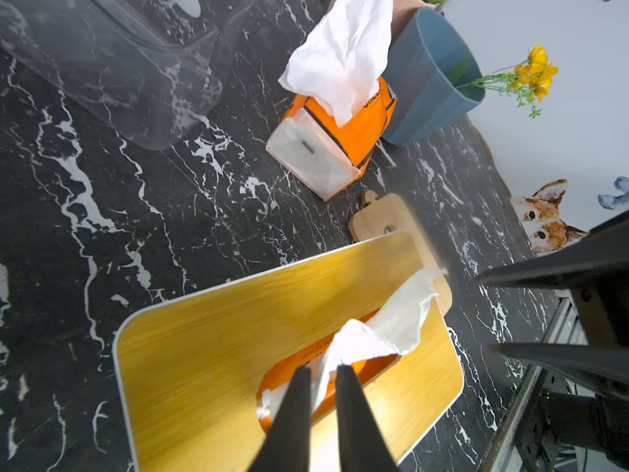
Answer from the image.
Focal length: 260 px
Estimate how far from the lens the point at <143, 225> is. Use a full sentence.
From where the picture was taken, the point at <143, 225> is about 21.6 centimeters away.
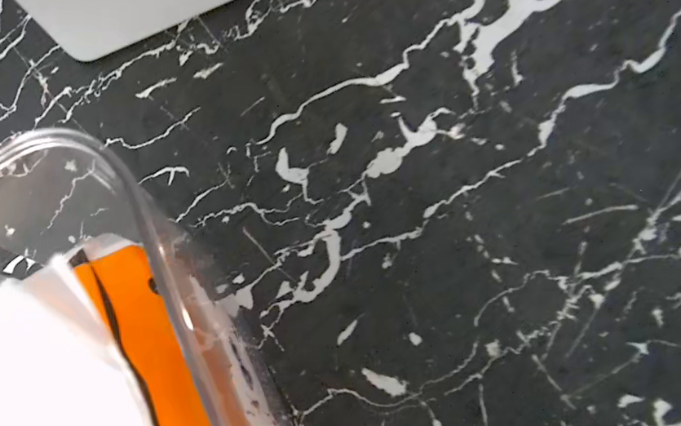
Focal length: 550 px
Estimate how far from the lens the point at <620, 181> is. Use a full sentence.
From where the picture was taken, the point at <620, 181> is about 22.6 centimeters away.
